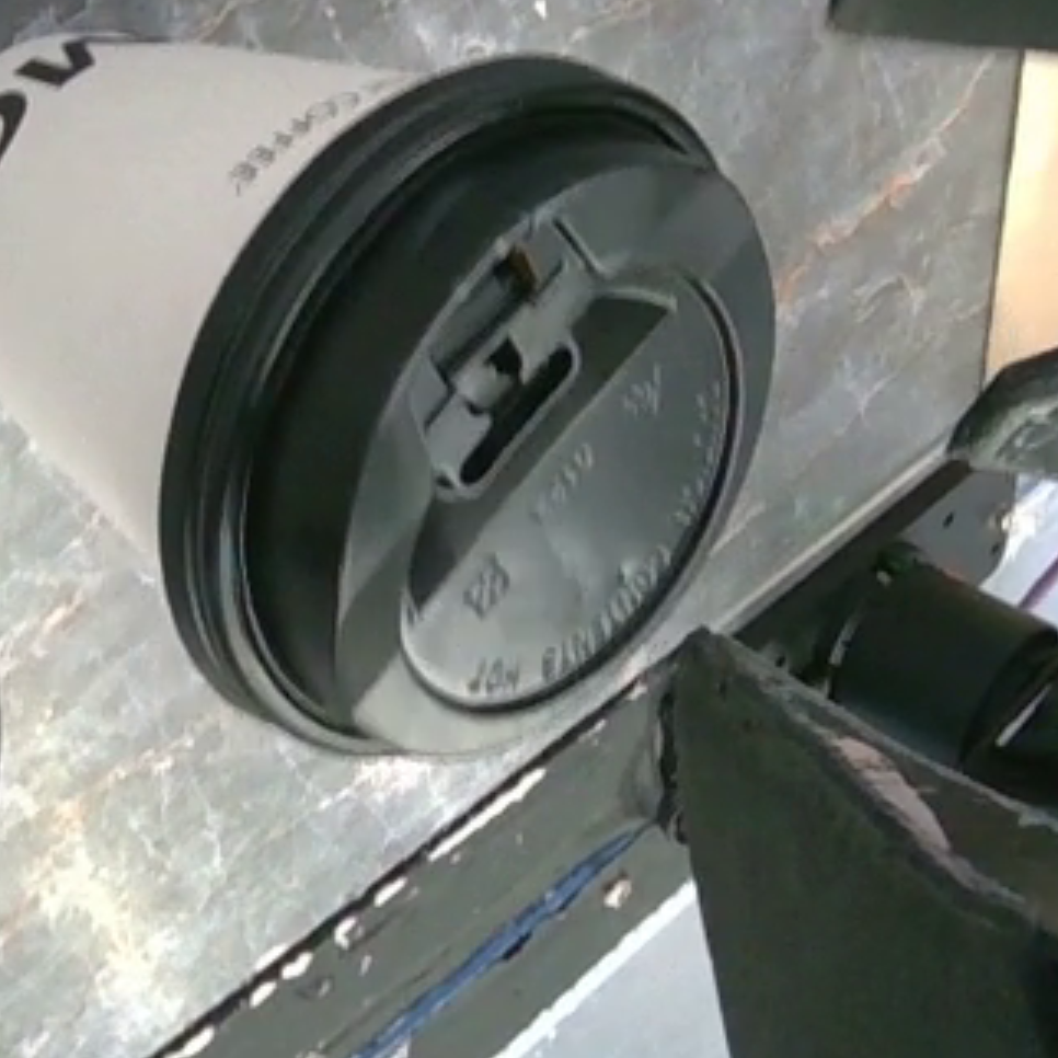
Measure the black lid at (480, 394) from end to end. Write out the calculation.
True size ~ 8.4 cm
Edge pixels: (303, 732), (639, 92)
Size in the image = sqrt((639 - 303)**2 + (732 - 92)**2) = 723 px
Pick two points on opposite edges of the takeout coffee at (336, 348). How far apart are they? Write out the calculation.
True size ~ 8.0 cm
Edge pixels: (318, 742), (349, 66)
Size in the image = sqrt((349 - 318)**2 + (742 - 66)**2) = 677 px
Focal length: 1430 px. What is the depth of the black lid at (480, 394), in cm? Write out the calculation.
Depth = focal length * true size / size in the image = 1430 * 8.4 / 723 = 16.6 cm
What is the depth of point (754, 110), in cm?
36.4
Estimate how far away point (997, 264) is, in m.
0.487
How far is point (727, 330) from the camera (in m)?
0.180
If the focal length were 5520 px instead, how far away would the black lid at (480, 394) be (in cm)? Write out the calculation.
Depth = focal length * true size / size in the image = 5520 * 8.4 / 723 = 64.1 cm
